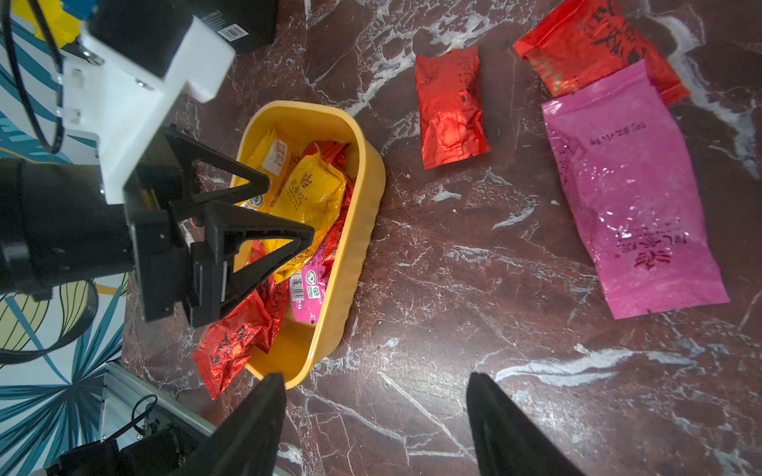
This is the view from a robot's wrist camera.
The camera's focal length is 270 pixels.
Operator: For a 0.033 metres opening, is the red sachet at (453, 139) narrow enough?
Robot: No.
